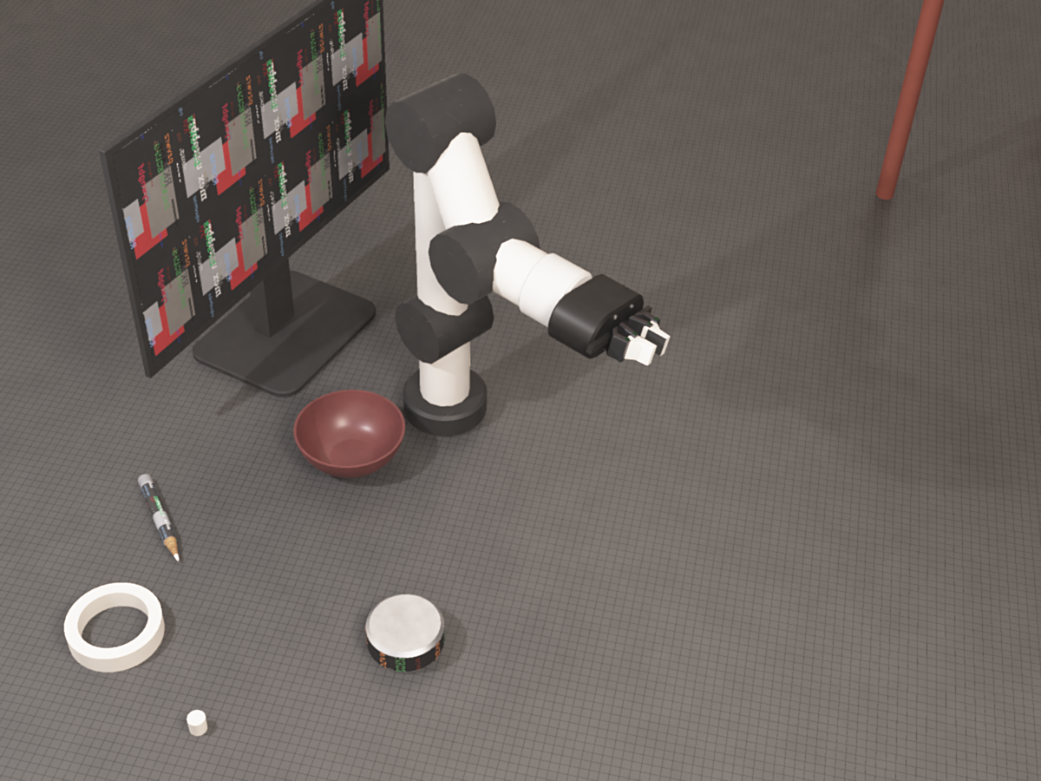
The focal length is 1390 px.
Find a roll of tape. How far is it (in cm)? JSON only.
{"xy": [122, 653], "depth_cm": 148.3}
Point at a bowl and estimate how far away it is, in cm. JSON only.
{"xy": [350, 432], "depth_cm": 176.0}
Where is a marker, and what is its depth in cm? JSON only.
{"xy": [159, 514], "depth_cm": 163.7}
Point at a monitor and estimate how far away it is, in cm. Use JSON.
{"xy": [253, 199], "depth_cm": 170.8}
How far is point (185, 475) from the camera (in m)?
1.705
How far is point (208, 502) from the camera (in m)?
1.675
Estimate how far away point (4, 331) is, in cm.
188.9
